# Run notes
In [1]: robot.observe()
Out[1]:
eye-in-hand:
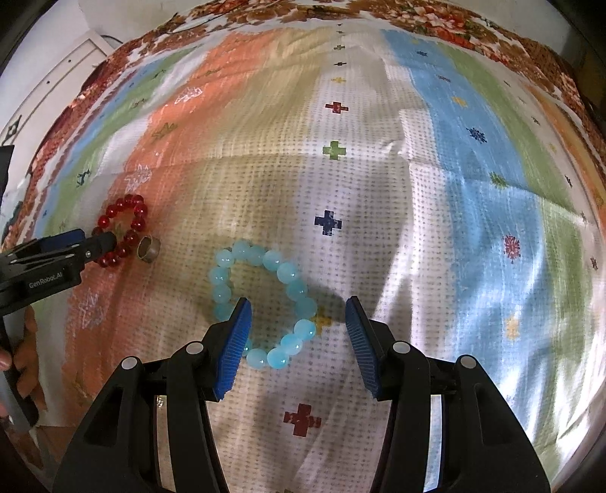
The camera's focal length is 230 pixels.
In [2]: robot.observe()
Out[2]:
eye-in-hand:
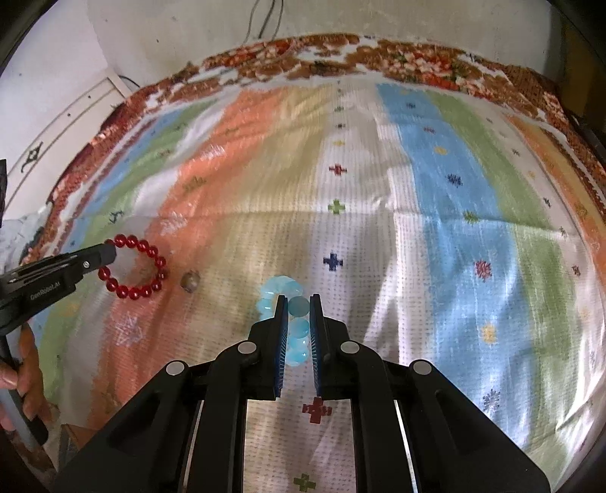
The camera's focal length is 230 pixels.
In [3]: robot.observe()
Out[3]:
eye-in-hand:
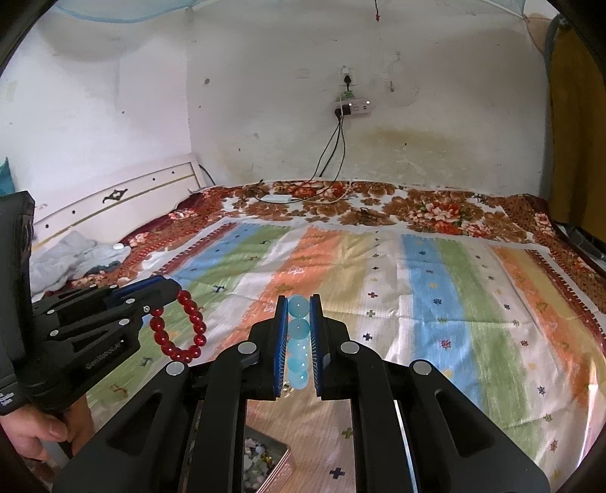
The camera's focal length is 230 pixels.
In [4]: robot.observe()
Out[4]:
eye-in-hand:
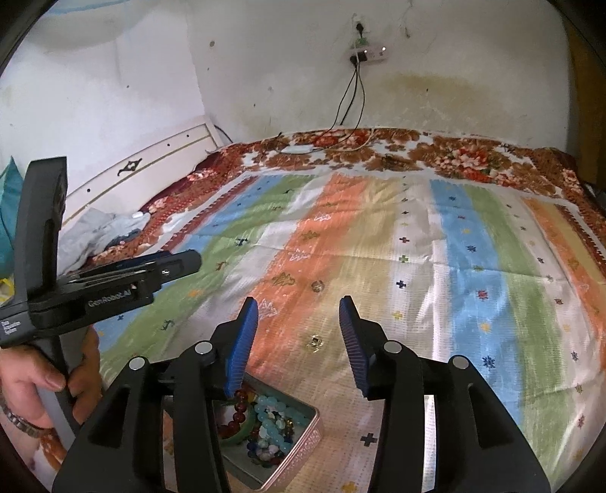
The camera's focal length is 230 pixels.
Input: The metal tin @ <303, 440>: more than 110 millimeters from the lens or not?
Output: yes
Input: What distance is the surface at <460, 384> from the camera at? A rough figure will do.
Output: 55 millimeters
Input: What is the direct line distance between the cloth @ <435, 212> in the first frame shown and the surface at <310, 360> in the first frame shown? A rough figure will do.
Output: 121 millimeters
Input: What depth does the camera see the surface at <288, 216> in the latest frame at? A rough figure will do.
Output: 568 millimeters
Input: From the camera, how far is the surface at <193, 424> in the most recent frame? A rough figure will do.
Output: 45 millimeters
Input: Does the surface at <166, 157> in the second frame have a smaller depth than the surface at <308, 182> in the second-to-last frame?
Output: yes
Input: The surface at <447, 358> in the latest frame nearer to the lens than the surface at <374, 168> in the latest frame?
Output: yes
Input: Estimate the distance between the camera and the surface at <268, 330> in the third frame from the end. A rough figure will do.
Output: 91 millimeters
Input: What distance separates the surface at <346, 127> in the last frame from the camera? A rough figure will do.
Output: 1011 millimeters
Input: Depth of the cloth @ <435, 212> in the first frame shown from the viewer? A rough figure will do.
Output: 136 millimeters
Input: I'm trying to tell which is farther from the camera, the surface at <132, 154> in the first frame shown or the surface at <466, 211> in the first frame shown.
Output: the surface at <132, 154> in the first frame shown
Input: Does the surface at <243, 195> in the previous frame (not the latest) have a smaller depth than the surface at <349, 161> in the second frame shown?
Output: no
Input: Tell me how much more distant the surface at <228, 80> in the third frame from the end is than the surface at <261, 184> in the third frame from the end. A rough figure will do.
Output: 311 millimeters
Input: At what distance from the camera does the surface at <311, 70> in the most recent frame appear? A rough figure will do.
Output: 873 millimeters
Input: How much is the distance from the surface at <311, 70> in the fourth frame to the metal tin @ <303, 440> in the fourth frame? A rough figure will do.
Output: 1238 millimeters
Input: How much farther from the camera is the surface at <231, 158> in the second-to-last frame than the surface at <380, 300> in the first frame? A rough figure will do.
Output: 1129 millimeters
